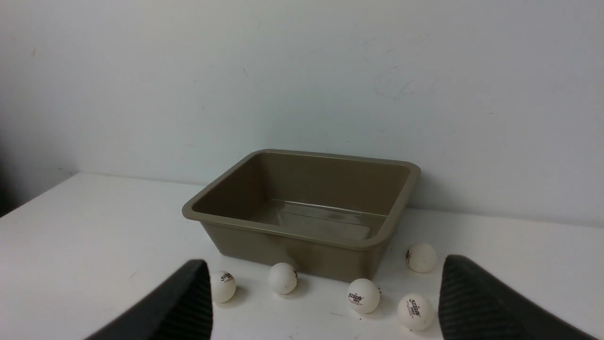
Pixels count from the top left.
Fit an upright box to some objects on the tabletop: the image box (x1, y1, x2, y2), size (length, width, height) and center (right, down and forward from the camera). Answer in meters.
- white ping pong ball: [347, 278, 380, 314], [0.037, 0.026, 0.039], [0.075, 0.158, 0.513] m
- white ping pong ball: [268, 263, 298, 295], [0.035, 0.030, 0.038], [-0.024, 0.149, 0.560] m

